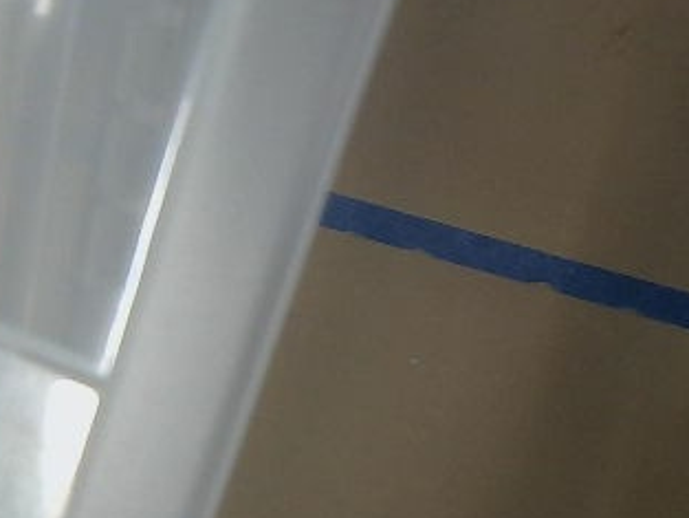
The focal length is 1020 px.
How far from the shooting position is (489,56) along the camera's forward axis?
0.27 metres

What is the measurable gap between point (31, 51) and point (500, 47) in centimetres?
12.1

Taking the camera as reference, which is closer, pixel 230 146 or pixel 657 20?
pixel 657 20

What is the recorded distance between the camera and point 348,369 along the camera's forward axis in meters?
0.29

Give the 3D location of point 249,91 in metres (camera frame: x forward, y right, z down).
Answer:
(0.280, -0.024, -0.044)

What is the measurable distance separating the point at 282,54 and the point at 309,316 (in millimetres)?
72

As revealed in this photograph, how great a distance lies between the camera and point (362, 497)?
30.0 cm

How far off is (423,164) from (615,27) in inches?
2.43

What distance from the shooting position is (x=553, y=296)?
0.915 ft

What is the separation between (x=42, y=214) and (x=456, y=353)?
4.63 inches

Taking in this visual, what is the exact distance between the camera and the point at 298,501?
304 millimetres

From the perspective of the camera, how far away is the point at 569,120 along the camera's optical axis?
270mm

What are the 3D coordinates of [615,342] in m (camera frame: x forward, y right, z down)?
(0.278, 0.076, 0.023)

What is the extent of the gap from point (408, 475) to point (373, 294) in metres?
0.06

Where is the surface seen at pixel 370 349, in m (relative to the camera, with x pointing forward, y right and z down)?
(0.291, 0.008, 0.026)

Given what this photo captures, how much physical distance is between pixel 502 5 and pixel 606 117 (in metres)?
0.04

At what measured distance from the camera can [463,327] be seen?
0.936ft

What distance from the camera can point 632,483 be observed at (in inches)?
11.18

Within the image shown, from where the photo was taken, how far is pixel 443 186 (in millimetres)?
280
